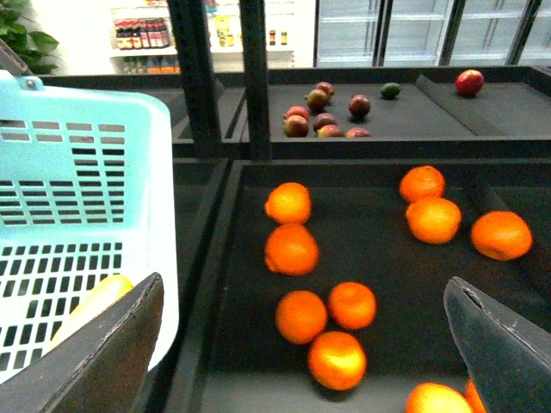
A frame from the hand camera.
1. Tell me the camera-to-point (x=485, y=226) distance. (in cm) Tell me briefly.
64.5 centimeters or so.
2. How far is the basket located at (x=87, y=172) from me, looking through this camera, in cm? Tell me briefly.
Looks like 39.8 centimeters.
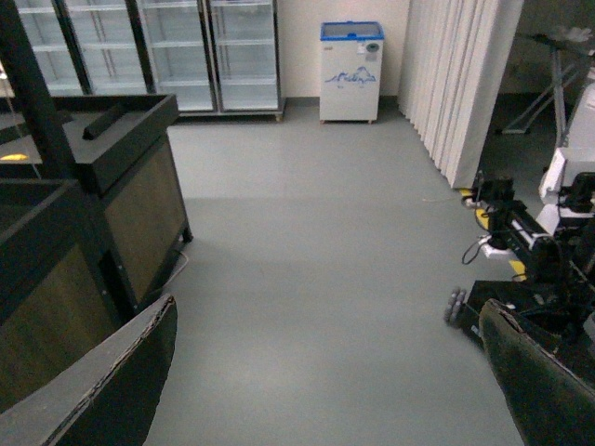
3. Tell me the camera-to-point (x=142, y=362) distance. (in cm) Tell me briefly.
8.1 centimeters or so.
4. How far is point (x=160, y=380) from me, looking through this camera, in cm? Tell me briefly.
Looks like 8.9 centimeters.
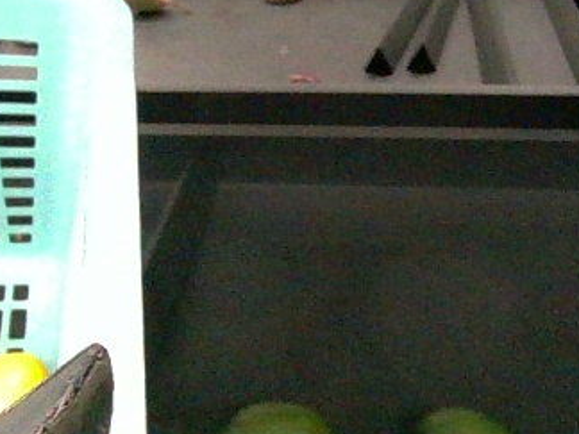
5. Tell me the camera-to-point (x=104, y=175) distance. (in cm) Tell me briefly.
29.9 centimeters or so.
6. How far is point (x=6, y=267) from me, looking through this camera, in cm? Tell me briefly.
Looks like 45.7 centimeters.
